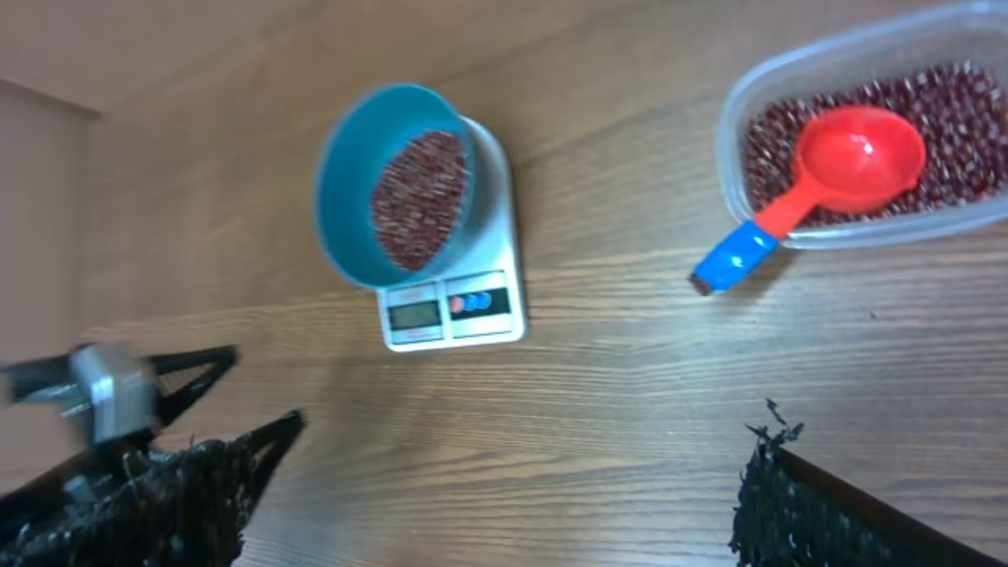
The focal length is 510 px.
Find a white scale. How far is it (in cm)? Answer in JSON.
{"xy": [457, 309], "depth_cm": 47.3}
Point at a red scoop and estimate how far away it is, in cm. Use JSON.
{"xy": [859, 156], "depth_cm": 30.1}
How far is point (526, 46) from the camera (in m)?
0.481
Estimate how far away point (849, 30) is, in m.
0.353
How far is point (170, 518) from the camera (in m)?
0.074
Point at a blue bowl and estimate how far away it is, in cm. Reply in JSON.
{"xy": [403, 111], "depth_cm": 44.3}
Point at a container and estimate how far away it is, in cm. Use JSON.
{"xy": [956, 32], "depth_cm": 27.8}
